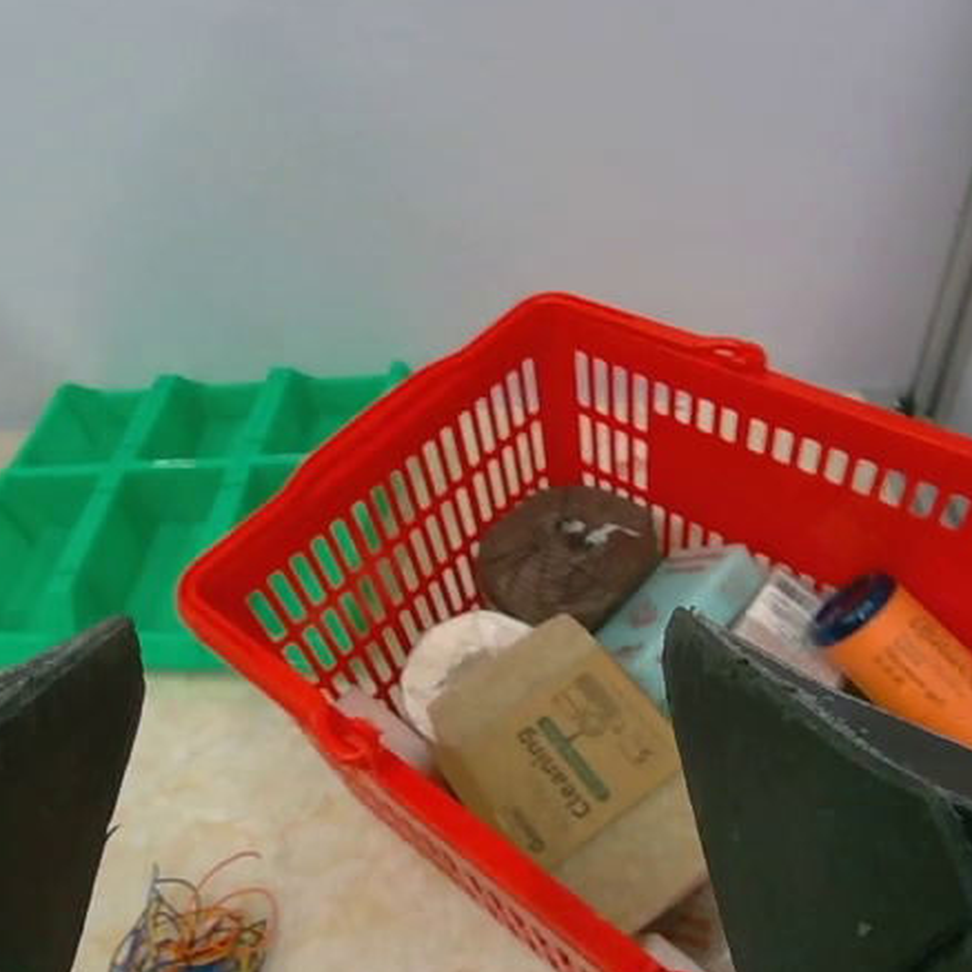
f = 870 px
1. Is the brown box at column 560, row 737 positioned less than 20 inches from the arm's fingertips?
Yes
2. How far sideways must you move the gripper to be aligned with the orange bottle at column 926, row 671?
11 inches to the right
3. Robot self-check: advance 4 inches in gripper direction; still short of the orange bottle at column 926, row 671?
Yes
